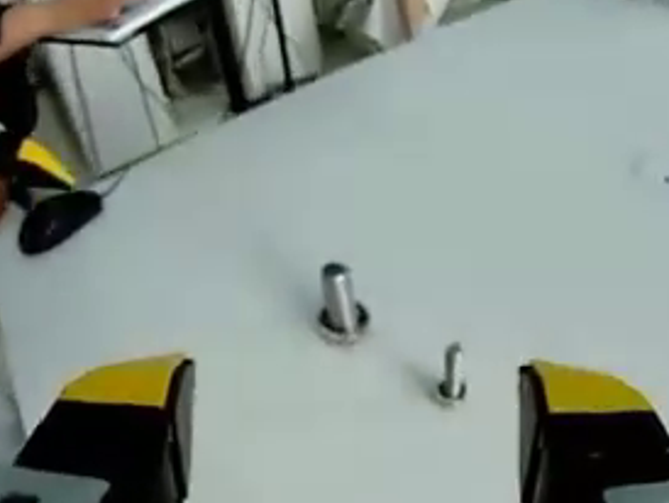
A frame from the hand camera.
small bolt in view	Yes
